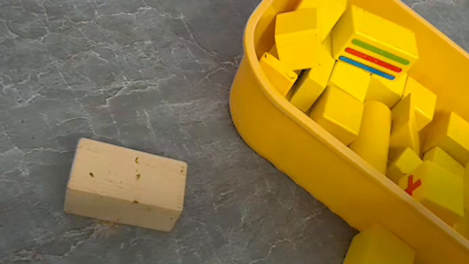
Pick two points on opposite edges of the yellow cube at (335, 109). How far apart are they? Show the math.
True span ≈ 3.5 cm
Endpoints: (319, 96), (359, 129)
Span in the image = √((359 - 319)² + (129 - 96)²) = 52 px
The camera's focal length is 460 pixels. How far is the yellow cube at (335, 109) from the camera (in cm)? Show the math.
Depth = focal length · true span / span in the image = 460 · 3.5 / 52 = 31.0 cm
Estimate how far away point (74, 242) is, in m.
0.25
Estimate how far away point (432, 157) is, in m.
0.36
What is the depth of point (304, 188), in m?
0.32
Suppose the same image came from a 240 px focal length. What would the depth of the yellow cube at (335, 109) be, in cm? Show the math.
Depth = focal length · true span / span in the image = 240 · 3.5 / 52 = 16.2 cm
